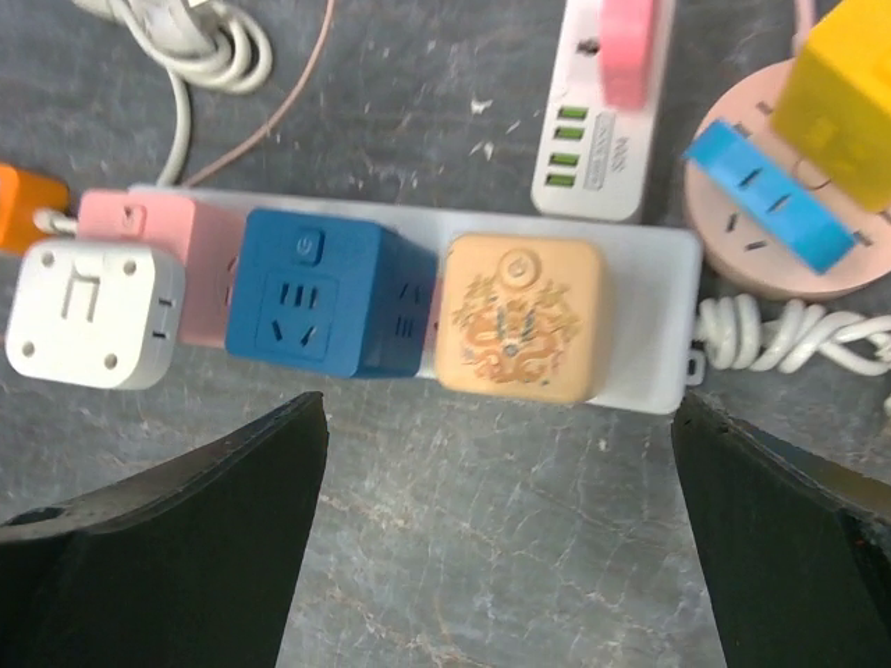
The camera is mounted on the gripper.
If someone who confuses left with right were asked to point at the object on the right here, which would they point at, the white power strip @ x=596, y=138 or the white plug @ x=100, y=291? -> The white plug
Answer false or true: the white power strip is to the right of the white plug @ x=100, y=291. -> True
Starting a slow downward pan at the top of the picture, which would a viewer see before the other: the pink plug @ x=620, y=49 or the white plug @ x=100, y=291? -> The pink plug
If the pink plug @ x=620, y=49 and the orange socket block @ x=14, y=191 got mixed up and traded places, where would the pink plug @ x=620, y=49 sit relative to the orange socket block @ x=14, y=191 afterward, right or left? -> Left
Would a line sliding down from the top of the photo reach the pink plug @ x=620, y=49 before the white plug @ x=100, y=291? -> Yes
